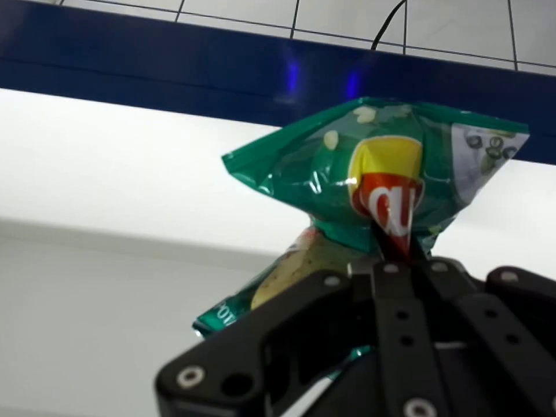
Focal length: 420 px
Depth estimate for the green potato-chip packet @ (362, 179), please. 15 cm
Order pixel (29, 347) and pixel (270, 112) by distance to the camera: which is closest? pixel (270, 112)
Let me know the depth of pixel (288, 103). 26 cm
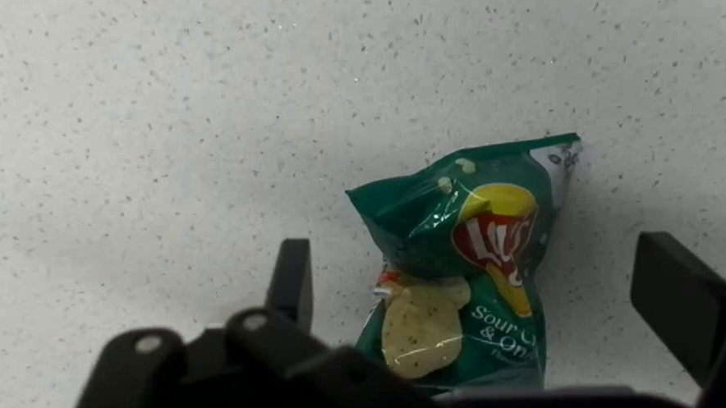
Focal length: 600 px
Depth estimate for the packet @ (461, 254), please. 27 cm
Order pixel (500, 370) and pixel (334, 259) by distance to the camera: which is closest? pixel (500, 370)
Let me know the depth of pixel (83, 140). 33 cm
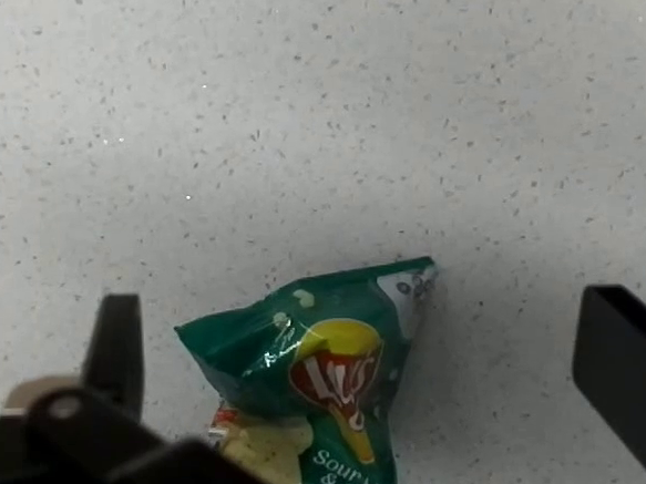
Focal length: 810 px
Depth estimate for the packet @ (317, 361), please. 33 cm
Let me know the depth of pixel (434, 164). 38 cm
